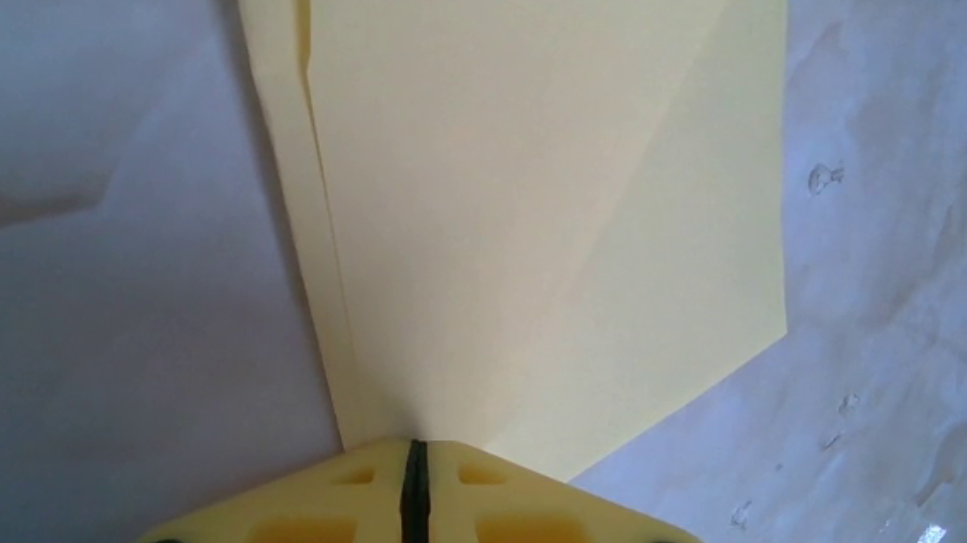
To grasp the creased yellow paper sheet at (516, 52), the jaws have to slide right.
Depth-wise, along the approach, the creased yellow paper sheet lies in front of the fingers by 2 centimeters.
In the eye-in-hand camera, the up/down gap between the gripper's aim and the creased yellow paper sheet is 5 centimeters up.
